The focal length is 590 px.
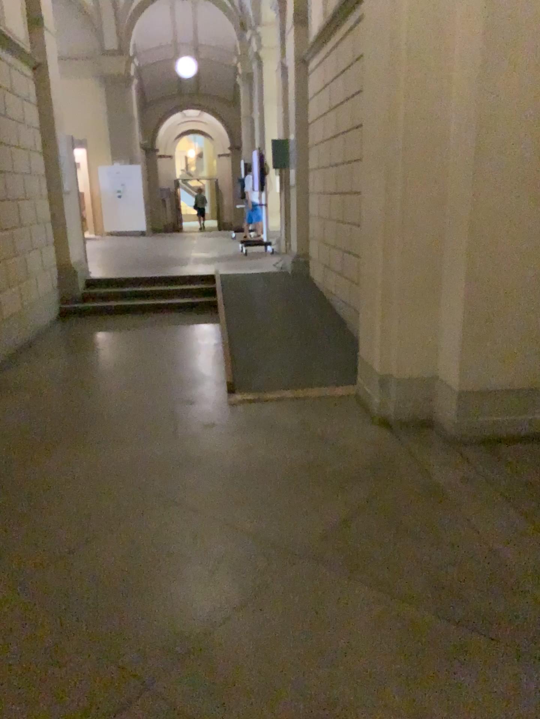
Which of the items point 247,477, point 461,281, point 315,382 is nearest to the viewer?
point 247,477

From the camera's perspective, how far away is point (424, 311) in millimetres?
3613

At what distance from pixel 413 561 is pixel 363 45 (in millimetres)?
3099

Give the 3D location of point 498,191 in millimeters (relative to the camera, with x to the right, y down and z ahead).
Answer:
(1228, -863, 3186)

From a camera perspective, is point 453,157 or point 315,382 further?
point 315,382

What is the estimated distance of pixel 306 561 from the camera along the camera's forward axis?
8.03 feet

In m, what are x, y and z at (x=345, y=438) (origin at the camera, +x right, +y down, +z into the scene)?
(0.48, 0.53, 3.66)

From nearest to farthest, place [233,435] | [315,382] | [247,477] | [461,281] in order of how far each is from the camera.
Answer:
[247,477] < [461,281] < [233,435] < [315,382]

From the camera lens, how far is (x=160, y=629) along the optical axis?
2.08 meters

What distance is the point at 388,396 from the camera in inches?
152

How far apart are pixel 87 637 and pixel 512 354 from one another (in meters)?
2.61

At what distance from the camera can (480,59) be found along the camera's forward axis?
3092 millimetres

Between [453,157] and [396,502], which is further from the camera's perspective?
[453,157]

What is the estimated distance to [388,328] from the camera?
3.75m

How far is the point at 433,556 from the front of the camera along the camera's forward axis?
2.45 metres

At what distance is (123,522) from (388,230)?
2251mm

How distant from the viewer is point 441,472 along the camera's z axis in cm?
317

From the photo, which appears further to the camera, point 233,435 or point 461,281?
point 233,435

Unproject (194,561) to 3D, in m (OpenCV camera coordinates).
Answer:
(-0.31, 0.87, 2.46)

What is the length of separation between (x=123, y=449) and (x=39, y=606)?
1.41 m

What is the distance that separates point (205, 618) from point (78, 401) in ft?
8.59

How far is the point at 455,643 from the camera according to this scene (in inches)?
78.1

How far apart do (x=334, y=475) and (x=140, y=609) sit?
1.33m
